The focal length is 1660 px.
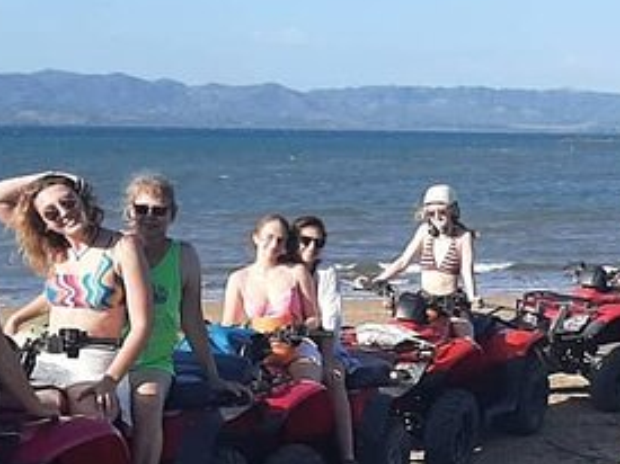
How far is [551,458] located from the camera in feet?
34.0

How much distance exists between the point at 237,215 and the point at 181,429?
38536mm

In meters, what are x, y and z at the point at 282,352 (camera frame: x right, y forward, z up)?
(-0.13, 8.07, -0.59)

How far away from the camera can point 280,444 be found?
7866 millimetres

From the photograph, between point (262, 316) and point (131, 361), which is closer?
point (131, 361)

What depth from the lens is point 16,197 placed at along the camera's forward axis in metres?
6.49

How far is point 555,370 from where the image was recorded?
12.1 meters

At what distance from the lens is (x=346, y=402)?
26.8ft

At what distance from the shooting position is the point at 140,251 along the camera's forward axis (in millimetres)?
6445

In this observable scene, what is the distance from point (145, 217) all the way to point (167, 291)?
317mm

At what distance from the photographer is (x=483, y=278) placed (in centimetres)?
2787

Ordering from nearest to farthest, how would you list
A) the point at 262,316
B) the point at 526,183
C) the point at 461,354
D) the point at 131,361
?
the point at 131,361
the point at 262,316
the point at 461,354
the point at 526,183

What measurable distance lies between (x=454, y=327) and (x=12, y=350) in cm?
486

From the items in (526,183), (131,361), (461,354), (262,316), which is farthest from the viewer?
(526,183)

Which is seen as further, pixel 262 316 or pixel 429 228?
pixel 429 228

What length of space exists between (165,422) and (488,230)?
3206 cm

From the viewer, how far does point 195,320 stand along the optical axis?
7.00 meters

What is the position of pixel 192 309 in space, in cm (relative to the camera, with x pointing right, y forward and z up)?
(-49, 698, -33)

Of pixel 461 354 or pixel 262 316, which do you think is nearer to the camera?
pixel 262 316

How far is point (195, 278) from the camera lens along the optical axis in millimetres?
6990

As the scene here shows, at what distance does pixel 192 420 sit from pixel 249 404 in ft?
1.46

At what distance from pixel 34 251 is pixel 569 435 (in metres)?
5.49

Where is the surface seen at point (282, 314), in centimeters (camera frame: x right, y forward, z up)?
(-14, 840, -42)
